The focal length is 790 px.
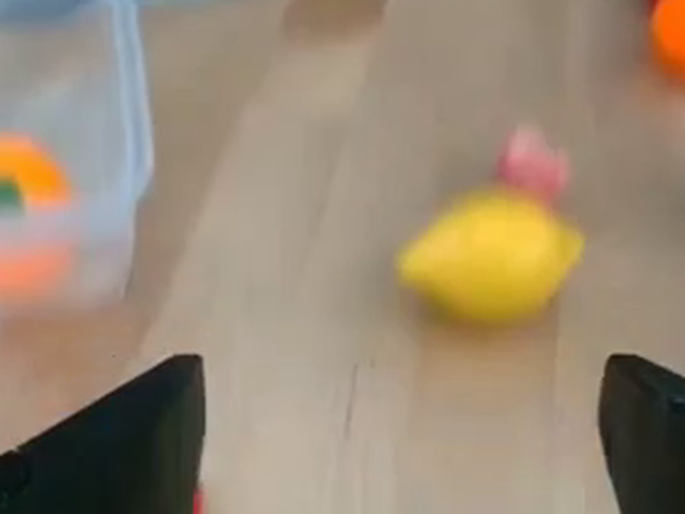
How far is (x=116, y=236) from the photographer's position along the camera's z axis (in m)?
0.249

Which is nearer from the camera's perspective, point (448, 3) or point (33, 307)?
point (33, 307)

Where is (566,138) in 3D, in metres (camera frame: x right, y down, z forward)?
(0.099, -0.053, 0.356)

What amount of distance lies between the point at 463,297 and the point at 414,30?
0.612 feet

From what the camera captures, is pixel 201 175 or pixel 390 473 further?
pixel 201 175

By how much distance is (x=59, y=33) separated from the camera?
0.383 m

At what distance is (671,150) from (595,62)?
67mm

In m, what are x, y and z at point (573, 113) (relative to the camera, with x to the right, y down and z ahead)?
(0.106, -0.066, 0.367)

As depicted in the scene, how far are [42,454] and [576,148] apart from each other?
1.030 ft

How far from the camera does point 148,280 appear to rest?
28.8 cm

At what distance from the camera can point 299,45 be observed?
38.8 cm

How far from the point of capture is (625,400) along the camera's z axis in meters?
0.095

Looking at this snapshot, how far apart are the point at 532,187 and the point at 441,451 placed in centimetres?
11.3

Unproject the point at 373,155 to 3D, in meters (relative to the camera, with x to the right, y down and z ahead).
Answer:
(0.013, -0.043, 0.341)

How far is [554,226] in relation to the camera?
10.57 inches

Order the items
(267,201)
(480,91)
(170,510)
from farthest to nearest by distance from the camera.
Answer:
(480,91)
(267,201)
(170,510)

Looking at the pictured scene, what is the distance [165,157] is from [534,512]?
200mm

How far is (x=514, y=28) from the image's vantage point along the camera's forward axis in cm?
41.0

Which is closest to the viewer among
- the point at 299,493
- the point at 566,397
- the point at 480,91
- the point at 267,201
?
the point at 299,493

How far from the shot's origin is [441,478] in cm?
24.6

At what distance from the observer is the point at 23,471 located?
0.070 metres

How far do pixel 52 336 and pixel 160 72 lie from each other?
15.2 cm

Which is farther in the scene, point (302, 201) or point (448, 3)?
point (448, 3)
